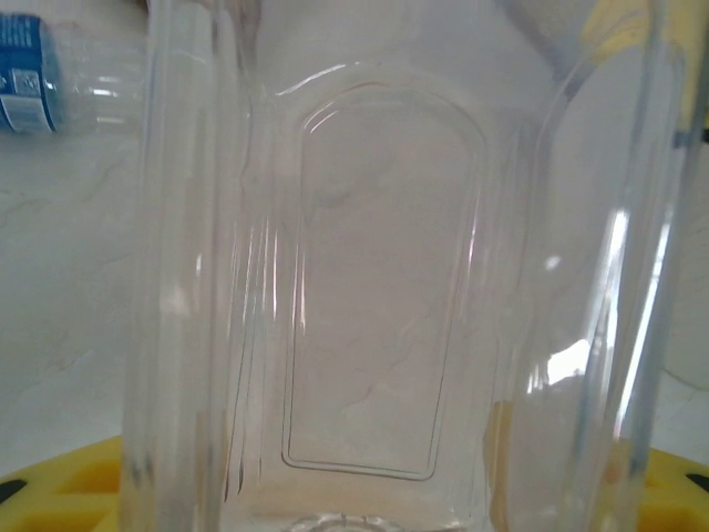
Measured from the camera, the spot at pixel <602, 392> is 34 cm away.
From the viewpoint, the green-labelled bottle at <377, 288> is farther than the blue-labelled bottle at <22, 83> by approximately 8 cm.
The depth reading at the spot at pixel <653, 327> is 37 cm.
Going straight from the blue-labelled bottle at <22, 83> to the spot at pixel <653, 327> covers 49 cm.
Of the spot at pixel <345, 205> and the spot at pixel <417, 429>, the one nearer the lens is the spot at pixel <417, 429>.
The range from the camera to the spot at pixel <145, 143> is 30 cm.
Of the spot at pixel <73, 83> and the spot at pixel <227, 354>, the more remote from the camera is the spot at pixel <73, 83>.
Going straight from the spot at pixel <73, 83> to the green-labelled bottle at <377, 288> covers 26 cm.
